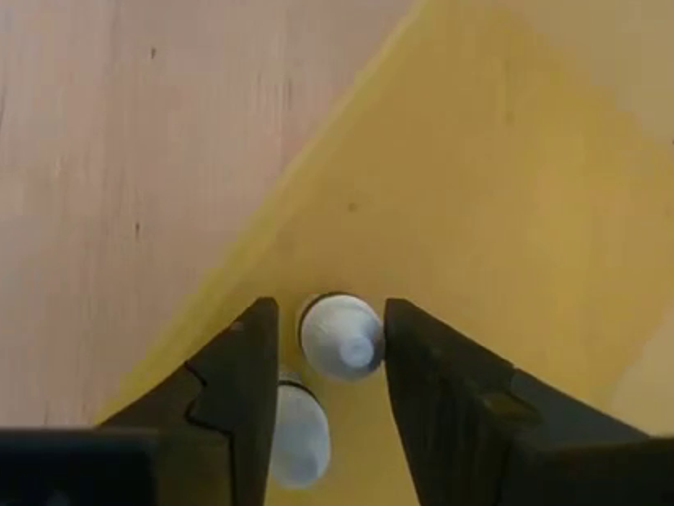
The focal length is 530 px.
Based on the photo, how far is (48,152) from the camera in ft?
0.413

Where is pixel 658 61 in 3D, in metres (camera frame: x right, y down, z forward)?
(0.096, -0.058, 0.170)

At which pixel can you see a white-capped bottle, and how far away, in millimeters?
(340, 335), 105 millimeters

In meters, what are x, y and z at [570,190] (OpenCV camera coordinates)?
(0.067, -0.018, 0.161)

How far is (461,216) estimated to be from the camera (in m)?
0.153

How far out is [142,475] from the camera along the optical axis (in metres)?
0.035

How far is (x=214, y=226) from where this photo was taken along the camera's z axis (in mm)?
136

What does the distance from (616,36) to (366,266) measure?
10.4cm

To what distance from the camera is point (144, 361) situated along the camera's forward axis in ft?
0.428

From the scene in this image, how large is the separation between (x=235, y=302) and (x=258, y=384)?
0.197ft

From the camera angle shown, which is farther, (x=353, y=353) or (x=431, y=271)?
(x=431, y=271)

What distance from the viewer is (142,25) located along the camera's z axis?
132 millimetres

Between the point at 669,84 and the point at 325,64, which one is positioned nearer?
the point at 325,64

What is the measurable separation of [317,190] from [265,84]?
0.032 meters

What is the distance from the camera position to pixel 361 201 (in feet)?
0.478

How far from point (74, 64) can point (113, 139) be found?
2.2 centimetres

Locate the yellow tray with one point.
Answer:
[521,199]

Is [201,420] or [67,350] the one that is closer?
[201,420]

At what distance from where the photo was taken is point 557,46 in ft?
0.530
